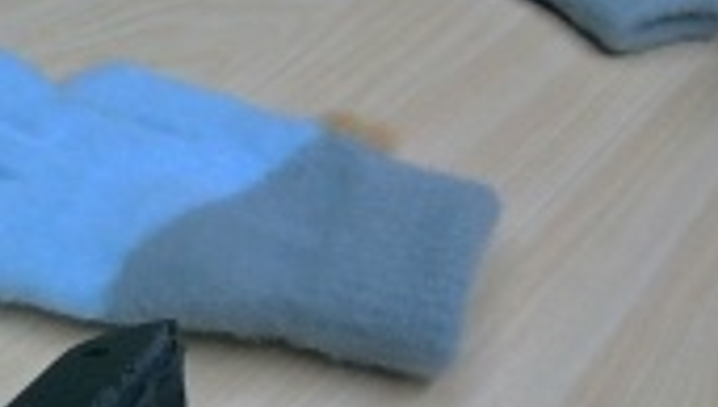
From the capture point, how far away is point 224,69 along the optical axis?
248mm

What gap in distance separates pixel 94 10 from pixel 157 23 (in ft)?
0.06

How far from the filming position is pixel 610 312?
0.658 feet

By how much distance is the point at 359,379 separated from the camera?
0.578ft

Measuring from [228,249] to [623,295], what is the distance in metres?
0.09

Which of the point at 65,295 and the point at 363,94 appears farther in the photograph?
the point at 363,94

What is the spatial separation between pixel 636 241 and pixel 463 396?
0.233ft

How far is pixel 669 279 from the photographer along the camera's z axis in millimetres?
212

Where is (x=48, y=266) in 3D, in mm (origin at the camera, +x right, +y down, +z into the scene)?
(-57, 12, 175)

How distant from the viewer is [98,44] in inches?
9.75

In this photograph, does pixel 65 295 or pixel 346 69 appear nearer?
pixel 65 295

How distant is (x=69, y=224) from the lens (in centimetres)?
18.4

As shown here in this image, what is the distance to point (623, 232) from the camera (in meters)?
0.22

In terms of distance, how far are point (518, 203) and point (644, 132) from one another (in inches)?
2.23

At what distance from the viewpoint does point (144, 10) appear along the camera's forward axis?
26.4 centimetres

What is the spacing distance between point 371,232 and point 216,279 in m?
0.03

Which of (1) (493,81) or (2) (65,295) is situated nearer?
(2) (65,295)

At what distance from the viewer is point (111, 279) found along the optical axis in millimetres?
174

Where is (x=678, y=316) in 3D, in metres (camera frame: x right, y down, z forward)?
(0.073, 0.026, 0.202)

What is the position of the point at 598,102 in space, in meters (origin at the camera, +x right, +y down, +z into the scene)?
(0.070, -0.029, 0.265)
